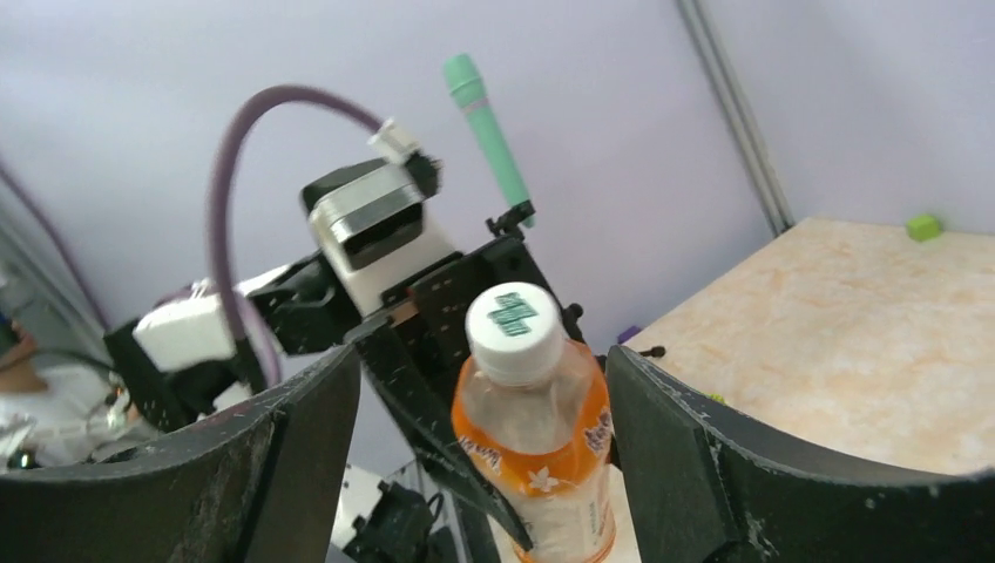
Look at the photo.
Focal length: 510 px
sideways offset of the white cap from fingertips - right 0.4 inches
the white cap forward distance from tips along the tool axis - 0.4 inches
